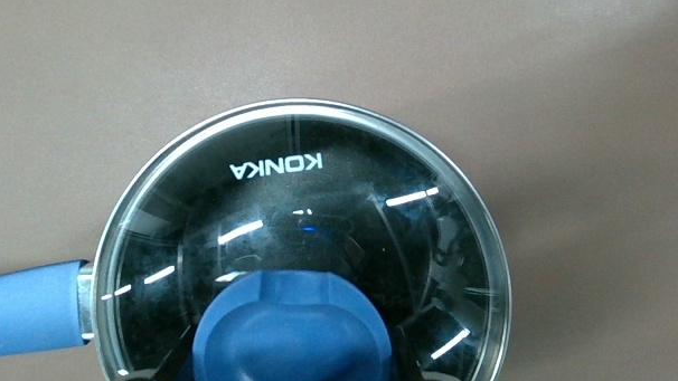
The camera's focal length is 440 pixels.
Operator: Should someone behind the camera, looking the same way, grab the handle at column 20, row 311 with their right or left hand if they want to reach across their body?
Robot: right
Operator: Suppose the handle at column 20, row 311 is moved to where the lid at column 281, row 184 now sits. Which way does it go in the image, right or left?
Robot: right
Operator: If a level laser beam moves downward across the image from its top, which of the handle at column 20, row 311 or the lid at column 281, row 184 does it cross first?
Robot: the lid
